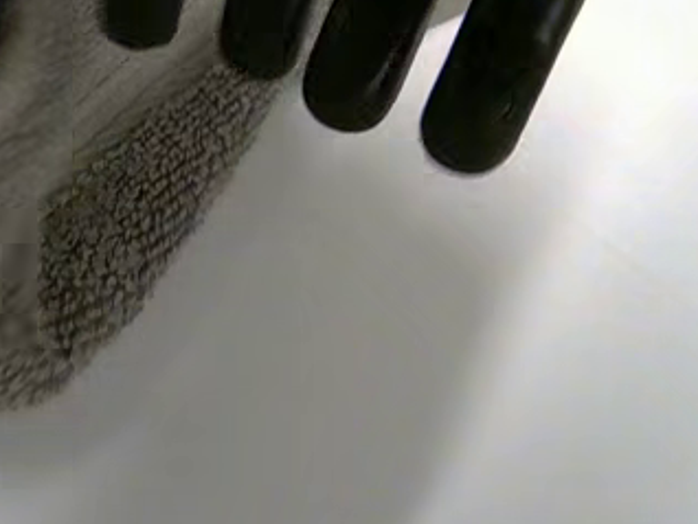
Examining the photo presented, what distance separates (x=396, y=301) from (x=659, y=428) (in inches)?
2.66

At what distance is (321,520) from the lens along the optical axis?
0.186 metres

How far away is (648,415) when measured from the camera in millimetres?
222

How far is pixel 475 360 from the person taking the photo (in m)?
0.214

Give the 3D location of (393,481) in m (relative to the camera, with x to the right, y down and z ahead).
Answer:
(0.009, 0.046, 0.195)

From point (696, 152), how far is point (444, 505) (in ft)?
0.471

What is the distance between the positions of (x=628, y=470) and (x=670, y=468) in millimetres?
11

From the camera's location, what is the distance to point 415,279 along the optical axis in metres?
0.219

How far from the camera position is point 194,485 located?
0.180 meters

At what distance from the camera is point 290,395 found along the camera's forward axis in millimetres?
195

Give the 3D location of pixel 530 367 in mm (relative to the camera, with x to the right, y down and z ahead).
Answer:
(42, 24, 218)

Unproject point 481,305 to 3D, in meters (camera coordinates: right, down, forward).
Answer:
(0.032, 0.010, 0.222)

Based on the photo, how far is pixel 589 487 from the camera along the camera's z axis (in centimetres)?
20.8

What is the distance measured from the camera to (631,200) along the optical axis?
25.6 centimetres

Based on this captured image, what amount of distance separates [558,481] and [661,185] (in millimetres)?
100

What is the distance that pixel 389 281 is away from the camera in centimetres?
21.6

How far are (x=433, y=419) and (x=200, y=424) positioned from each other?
0.173ft

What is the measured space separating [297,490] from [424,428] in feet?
0.108
